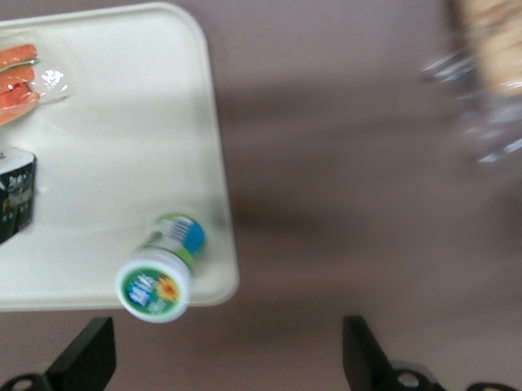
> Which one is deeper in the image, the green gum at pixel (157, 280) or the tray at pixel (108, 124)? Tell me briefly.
The tray, I'd say.
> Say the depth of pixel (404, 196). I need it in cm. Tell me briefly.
33.6 centimetres.
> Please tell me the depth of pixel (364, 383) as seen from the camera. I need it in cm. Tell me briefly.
I'd estimate 11.2 centimetres.
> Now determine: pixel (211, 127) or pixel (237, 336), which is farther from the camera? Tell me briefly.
That's pixel (237, 336).
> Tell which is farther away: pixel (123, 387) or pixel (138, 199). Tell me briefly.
Pixel (123, 387) is deeper.
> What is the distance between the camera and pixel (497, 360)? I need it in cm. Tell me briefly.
About 39.8 centimetres.
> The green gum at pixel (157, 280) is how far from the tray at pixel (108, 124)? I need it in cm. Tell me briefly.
Best guess: 14.1 centimetres.
